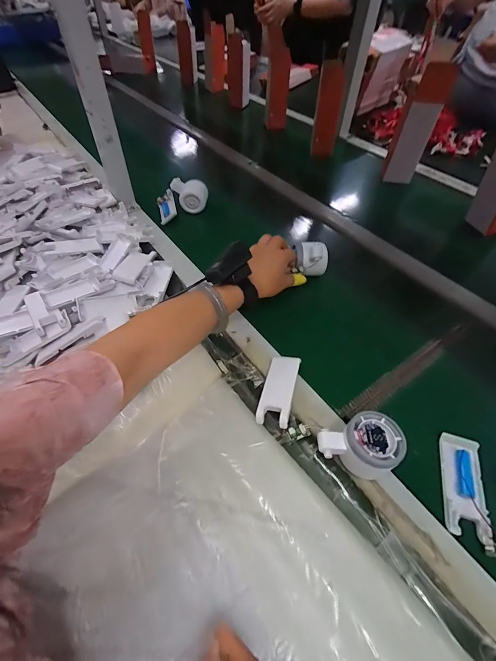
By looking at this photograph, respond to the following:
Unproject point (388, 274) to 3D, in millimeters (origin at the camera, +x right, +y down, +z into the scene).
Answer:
(249, -102, 595)

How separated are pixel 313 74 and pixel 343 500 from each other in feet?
5.01

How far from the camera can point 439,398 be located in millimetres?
448

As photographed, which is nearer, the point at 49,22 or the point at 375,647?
the point at 375,647

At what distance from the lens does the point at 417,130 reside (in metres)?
0.71

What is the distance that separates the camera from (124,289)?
0.50m

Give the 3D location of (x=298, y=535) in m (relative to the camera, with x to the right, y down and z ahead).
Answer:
(0.048, 0.206, 0.344)

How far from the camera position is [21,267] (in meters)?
0.52

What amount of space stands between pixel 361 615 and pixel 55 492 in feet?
1.03

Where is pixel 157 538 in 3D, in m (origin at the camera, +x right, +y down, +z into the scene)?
(-0.096, 0.214, 0.341)

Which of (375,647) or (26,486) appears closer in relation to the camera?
(26,486)

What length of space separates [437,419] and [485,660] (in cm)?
21.2

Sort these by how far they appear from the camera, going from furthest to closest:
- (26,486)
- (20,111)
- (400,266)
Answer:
1. (20,111)
2. (400,266)
3. (26,486)

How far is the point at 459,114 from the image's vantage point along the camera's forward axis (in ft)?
3.34

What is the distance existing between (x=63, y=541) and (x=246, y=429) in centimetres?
21.7

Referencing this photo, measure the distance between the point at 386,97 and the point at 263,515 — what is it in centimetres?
131.2

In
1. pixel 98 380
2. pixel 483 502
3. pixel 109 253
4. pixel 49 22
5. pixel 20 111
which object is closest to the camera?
pixel 98 380

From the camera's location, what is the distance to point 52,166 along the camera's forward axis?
28.25 inches

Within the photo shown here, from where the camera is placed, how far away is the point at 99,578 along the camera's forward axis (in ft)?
1.02

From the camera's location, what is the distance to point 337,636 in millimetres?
301

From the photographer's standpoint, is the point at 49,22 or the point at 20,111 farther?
the point at 49,22

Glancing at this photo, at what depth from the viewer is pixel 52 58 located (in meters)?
1.70

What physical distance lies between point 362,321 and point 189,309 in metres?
0.36
